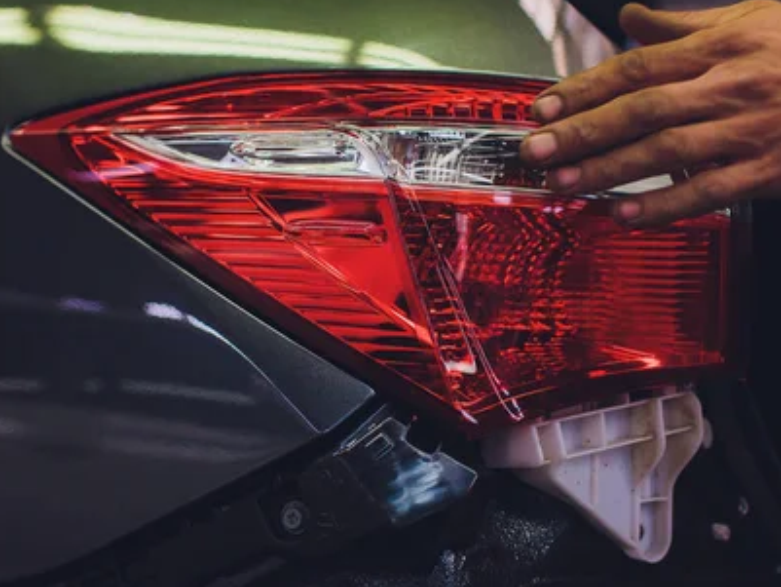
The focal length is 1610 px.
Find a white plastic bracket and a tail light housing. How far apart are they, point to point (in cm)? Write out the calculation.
White plastic bracket: pixel (610, 465), depth ≈ 99.6 cm
Tail light housing: pixel (402, 236), depth ≈ 93.7 cm
Gap in the image plane ≈ 19.2 cm
Depth gap = 99.6 − 93.7 = 5.9 cm
Total distance = √(gap in the image plane² + depth gap²) = √(19.2² + 5.9²) = 20.1 cm
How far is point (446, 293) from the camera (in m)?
0.941
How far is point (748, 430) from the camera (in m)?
1.078
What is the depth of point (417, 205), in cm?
94.0
